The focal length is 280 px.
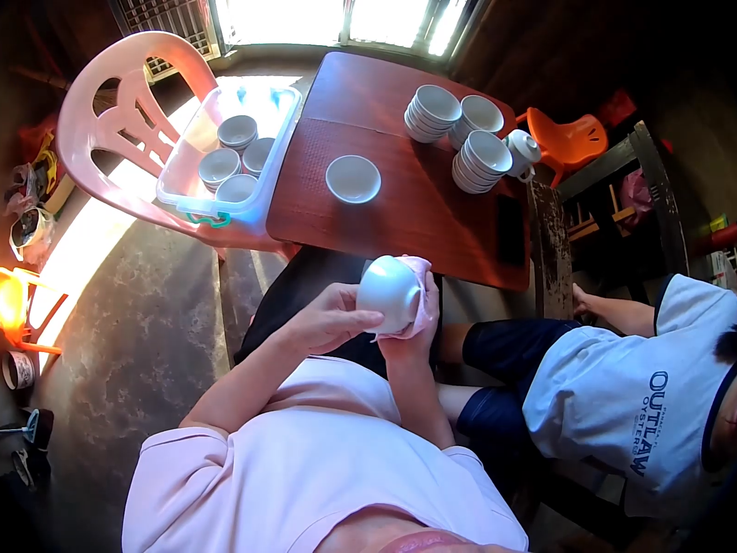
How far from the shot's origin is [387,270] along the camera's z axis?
13.06 inches

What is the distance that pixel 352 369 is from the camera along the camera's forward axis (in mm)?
447

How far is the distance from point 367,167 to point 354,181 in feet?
0.129

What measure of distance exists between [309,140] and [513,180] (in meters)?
0.499

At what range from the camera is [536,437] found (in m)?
0.429

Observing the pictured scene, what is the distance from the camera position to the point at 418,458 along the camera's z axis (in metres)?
0.267

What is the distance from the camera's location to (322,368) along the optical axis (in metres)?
0.424

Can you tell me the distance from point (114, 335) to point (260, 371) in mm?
1066

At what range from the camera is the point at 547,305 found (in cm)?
62.1

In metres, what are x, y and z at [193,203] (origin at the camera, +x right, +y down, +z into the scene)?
(-0.303, -0.129, 0.416)

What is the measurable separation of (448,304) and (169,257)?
1177 mm

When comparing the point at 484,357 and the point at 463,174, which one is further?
the point at 484,357

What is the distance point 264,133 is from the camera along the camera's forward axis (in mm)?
604

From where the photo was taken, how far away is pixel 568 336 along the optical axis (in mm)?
468

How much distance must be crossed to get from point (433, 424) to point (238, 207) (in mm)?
459

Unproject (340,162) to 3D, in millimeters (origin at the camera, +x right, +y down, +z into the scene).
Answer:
(-48, -209, 489)

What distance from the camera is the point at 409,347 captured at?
1.153 ft

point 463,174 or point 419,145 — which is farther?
point 419,145

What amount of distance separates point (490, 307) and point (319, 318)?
1.002 meters

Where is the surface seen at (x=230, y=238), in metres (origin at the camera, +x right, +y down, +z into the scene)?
(-0.324, -0.090, 0.608)
